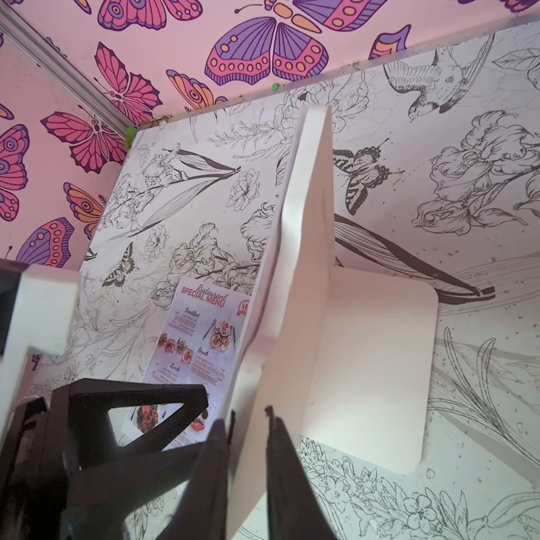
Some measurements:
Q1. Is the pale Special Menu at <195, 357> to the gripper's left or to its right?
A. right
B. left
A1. B.

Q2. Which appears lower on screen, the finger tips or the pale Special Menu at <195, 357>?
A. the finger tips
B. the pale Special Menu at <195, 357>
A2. A.

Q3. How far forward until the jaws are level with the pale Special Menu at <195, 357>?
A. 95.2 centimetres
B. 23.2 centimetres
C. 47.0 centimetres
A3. B.

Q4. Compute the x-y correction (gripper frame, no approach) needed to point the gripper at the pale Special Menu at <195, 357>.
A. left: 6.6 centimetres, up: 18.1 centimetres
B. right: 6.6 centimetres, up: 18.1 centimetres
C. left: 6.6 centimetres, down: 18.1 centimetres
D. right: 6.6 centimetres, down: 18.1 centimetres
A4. C.

